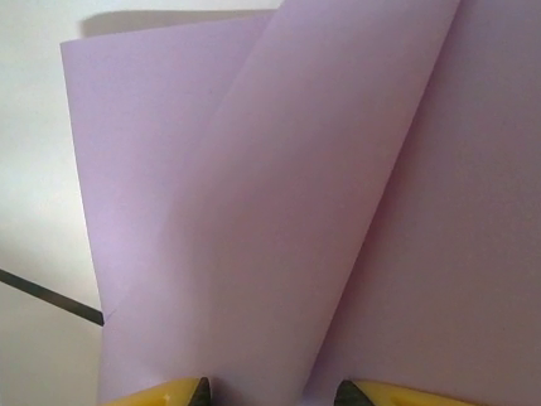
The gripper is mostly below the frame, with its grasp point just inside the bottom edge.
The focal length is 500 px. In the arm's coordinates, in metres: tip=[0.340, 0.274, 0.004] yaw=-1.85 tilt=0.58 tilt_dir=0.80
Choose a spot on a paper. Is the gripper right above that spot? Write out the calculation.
Paper: pixel (512, 162)
Going straight down, the gripper lands at: (283, 401)
Gap right in the picture ≈ 0.036 m
Gap up in the picture ≈ 0.046 m
Picture right, in the arm's axes = (cos(yaw), sin(yaw)) = (cos(-1.85), sin(-1.85)) = (-0.276, -0.961)
Picture up, in the arm's axes = (-sin(yaw), cos(yaw)) = (0.961, -0.276)
Move = gap right × picture right + gap up × picture up = 0.036 × (-0.276, -0.961) + 0.046 × (0.961, -0.276) = (0.034, -0.047) m
New position = tip + move = (0.340, 0.274) + (0.034, -0.047) = (0.374, 0.227) m
Distance to move = √(0.034² + (-0.047)²) = 0.058 m
Lined up (within 0.02 m)? 0.058 ≥ 0.02, so no
